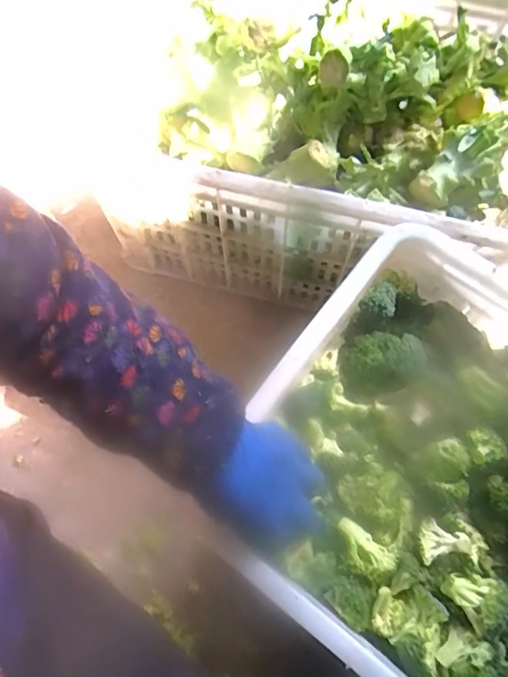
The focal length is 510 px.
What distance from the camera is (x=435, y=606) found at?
432mm

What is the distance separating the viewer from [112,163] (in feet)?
5.187

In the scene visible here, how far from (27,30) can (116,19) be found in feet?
0.663

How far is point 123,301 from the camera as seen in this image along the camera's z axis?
0.952 feet

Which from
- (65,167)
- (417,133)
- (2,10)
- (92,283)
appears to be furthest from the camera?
(65,167)

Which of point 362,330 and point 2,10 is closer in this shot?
point 362,330

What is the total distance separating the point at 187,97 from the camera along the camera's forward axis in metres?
0.611

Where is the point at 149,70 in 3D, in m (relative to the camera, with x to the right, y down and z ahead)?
(-0.277, -0.710, 1.359)

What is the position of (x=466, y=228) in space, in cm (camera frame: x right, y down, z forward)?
(20.8, -10.8, 50.9)

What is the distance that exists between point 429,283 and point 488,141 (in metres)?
0.163

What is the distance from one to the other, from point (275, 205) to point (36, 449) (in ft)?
1.553

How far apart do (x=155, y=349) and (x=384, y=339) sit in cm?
29.3

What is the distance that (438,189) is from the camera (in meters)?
0.564

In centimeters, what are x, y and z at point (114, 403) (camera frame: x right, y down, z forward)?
(-7.8, 3.6, 28.5)

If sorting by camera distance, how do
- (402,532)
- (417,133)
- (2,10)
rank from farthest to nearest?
(2,10) > (417,133) > (402,532)

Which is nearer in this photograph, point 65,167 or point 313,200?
point 313,200

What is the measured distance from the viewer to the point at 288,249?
64.2cm

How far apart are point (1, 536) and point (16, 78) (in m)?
1.311

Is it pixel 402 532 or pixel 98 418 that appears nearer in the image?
pixel 98 418

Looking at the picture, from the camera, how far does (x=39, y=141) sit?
1.474 m

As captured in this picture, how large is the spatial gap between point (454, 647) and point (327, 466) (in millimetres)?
173

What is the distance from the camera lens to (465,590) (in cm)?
43.7

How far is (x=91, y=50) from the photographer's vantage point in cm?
126.3
